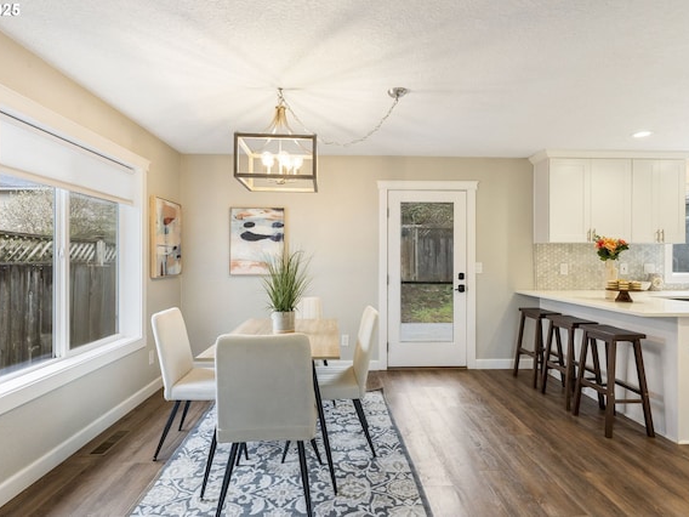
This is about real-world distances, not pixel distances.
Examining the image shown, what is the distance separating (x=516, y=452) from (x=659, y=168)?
3.48 m

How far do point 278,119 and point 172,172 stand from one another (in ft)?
6.83

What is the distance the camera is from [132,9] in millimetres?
1778

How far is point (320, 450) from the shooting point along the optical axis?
2502 mm

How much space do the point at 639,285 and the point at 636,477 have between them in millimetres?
1778

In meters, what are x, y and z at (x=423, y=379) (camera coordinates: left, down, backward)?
(-0.81, 1.22, -3.94)

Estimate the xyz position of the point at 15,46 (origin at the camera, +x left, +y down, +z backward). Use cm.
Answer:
(171, -110, -207)

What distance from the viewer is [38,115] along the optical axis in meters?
2.21

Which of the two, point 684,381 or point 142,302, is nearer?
point 684,381

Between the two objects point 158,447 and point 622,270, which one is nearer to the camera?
point 158,447

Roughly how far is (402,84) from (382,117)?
23.1 inches

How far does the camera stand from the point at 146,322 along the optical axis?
345 centimetres

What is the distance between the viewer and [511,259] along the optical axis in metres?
4.31

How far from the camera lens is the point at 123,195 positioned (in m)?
3.24

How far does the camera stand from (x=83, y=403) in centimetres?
261

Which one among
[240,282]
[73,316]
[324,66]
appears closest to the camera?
[324,66]

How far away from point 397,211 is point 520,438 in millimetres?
2476

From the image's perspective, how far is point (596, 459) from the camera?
234cm

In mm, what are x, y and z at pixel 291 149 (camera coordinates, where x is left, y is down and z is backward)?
(528, -1093, -3941)

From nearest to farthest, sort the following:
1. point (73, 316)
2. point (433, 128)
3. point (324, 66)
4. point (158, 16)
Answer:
point (158, 16)
point (324, 66)
point (73, 316)
point (433, 128)

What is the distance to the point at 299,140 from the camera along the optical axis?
2.14 metres

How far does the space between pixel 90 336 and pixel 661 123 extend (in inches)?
190

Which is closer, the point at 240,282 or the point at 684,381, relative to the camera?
the point at 684,381
